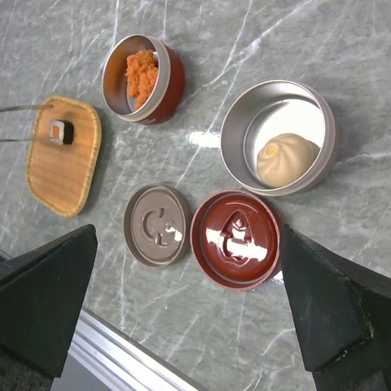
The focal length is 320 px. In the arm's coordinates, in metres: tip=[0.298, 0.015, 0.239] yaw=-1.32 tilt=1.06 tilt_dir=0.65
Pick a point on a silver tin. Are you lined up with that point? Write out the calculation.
Silver tin: at (322, 163)
Where the gripper would land if lowered vertically: (318, 222)
Error right in the picture ~ 0.016 m
Error up in the picture ~ 0.055 m
Picture right, in the arm's axes = (cos(yaw), sin(yaw)) = (cos(-1.32), sin(-1.32)) = (0.248, -0.969)
Picture up, in the arm's axes = (-sin(yaw), cos(yaw)) = (0.969, 0.248)
Move = error right * picture right + error up * picture up = 0.016 * (0.248, -0.969) + 0.055 * (0.969, 0.248) = (0.057, -0.002) m
Goal = tip + move = (0.298, 0.015) + (0.057, -0.002) = (0.355, 0.013) m
Length of the move = sqrt(0.057**2 + (-0.002)**2) = 0.057 m
Lined up (within 0.02 m)? 0.057 >= 0.02, so no
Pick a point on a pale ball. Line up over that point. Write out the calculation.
Pale ball: at (286, 156)
Where the gripper would land if lowered vertically: (318, 222)
Error right in the picture ~ -0.014 m
Error up in the picture ~ 0.063 m
Picture right, in the arm's axes = (cos(yaw), sin(yaw)) = (cos(-1.32), sin(-1.32)) = (0.248, -0.969)
Picture up, in the arm's axes = (-sin(yaw), cos(yaw)) = (0.969, 0.248)
Move = error right * picture right + error up * picture up = -0.014 * (0.248, -0.969) + 0.063 * (0.969, 0.248) = (0.058, 0.029) m
Goal = tip + move = (0.298, 0.015) + (0.058, 0.029) = (0.356, 0.044) m
Length of the move = sqrt(0.058**2 + 0.029**2) = 0.065 m
Lined up before moving (within 0.02 m)? 0.065 >= 0.02, so no
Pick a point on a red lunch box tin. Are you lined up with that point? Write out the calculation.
Red lunch box tin: at (144, 77)
Where the gripper would land if lowered vertically: (318, 222)
Error right in the picture ~ -0.205 m
Error up in the picture ~ 0.188 m
Picture right, in the arm's axes = (cos(yaw), sin(yaw)) = (cos(-1.32), sin(-1.32)) = (0.248, -0.969)
Picture up, in the arm's axes = (-sin(yaw), cos(yaw)) = (0.969, 0.248)
Move = error right * picture right + error up * picture up = -0.205 * (0.248, -0.969) + 0.188 * (0.969, 0.248) = (0.131, 0.245) m
Goal = tip + move = (0.298, 0.015) + (0.131, 0.245) = (0.429, 0.260) m
Length of the move = sqrt(0.131**2 + 0.245**2) = 0.278 m
Lined up (within 0.02 m)? 0.278 >= 0.02, so no
